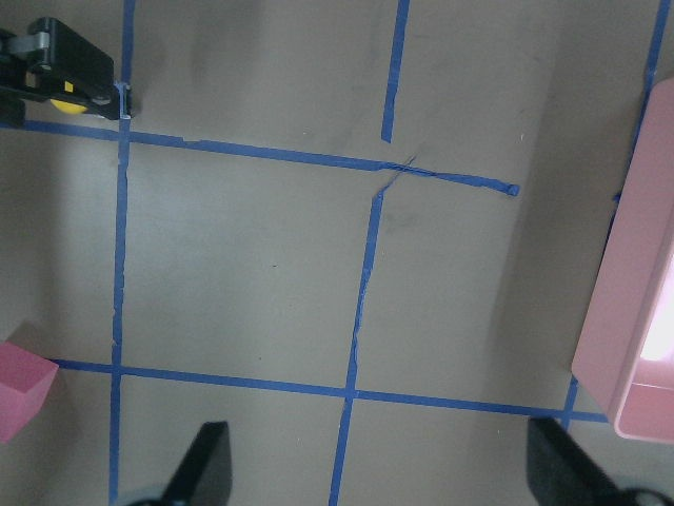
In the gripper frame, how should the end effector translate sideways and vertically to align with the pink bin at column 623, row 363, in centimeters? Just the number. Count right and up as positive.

(22.8, -6.1)

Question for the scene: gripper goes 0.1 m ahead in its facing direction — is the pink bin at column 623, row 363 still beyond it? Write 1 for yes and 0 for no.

1

